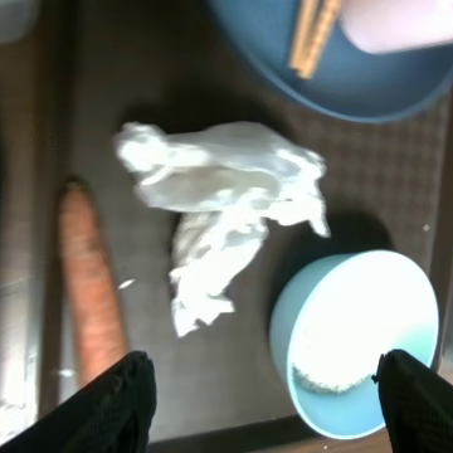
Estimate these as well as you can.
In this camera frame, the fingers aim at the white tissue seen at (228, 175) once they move up.
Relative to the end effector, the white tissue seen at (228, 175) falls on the left.
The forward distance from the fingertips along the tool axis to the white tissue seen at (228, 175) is 107 millimetres.
